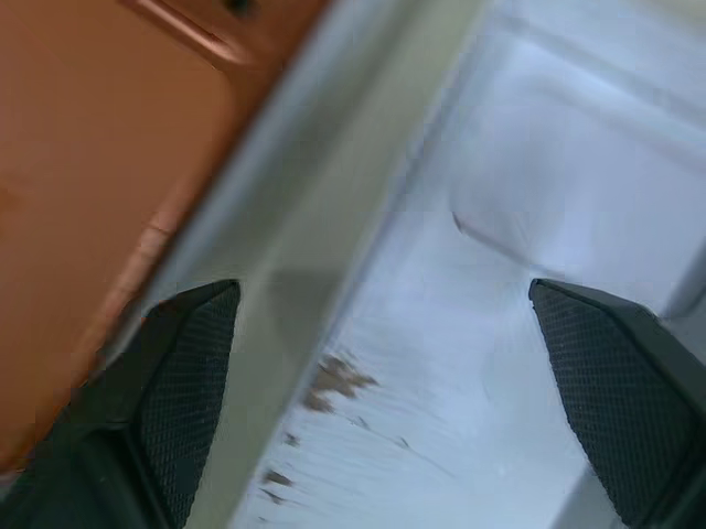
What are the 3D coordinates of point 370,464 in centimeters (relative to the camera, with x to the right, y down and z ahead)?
(0.6, 5.6, 12.1)

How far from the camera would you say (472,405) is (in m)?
0.120

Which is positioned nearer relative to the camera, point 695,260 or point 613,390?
point 613,390

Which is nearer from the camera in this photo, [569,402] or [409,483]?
[569,402]

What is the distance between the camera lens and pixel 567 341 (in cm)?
8.8

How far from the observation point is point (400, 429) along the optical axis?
0.397ft

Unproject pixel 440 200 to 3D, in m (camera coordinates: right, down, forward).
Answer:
(0.026, -0.018, 0.120)

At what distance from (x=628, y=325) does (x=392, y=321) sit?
0.060 m

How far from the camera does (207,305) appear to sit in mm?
81

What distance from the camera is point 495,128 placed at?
121 millimetres

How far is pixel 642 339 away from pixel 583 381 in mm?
18

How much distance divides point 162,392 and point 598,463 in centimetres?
7.5

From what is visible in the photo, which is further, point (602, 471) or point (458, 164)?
point (458, 164)

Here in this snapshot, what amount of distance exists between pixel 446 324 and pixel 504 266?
2.3 cm

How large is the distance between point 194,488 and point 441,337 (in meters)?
0.072

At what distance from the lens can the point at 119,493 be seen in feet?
0.184

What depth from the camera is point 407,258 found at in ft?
0.392

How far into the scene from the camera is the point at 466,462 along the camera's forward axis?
120 mm

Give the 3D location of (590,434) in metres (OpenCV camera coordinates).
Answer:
(0.045, 0.031, 0.079)

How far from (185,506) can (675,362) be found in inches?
3.10

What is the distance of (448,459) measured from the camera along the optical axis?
0.121 meters
